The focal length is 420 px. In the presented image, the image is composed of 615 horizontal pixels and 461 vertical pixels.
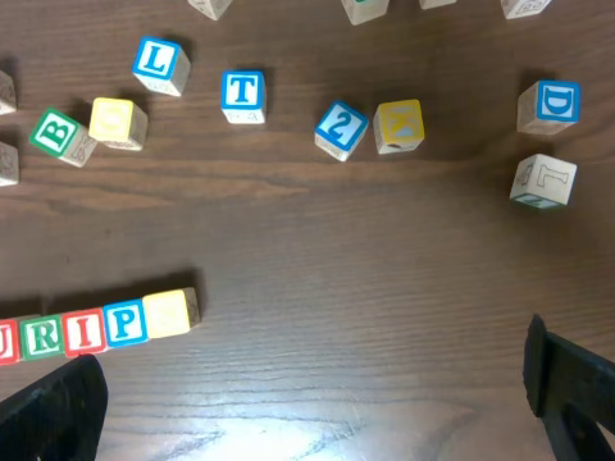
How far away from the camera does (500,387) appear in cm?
31.7

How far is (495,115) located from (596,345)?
0.195m

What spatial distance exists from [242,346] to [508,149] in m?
0.261

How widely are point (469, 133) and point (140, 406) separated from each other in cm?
33.5

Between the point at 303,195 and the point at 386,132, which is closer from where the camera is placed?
the point at 386,132

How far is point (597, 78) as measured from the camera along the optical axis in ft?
1.104

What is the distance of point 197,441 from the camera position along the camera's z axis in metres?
0.315

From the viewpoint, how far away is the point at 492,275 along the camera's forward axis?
32.4cm

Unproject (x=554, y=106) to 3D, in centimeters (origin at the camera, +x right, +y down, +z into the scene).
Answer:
(18.1, -9.1, 30.3)

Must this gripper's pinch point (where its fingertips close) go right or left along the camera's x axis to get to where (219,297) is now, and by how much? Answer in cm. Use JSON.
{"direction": "left", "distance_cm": 6.8}

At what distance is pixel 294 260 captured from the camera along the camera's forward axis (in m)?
0.326

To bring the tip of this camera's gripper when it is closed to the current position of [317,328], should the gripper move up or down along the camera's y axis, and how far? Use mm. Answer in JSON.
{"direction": "down", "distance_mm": 41}

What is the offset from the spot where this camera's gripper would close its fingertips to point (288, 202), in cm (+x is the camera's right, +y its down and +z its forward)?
(-1.4, -5.6, 23.4)

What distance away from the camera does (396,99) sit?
0.336m

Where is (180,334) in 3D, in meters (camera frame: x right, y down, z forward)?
(-0.099, 0.081, 0.321)

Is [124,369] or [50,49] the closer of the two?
[124,369]

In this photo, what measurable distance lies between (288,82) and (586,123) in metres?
0.242

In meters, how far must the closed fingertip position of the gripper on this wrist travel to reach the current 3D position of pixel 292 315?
0.229

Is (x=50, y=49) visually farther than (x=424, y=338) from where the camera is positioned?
Yes

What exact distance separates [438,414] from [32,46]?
1.449 ft

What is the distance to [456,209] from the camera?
1.076 feet

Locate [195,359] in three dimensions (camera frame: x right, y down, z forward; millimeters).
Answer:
(-87, 99, 320)

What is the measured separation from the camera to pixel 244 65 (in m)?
0.339

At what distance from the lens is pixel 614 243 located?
325 millimetres

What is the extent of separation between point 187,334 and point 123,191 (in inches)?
4.92
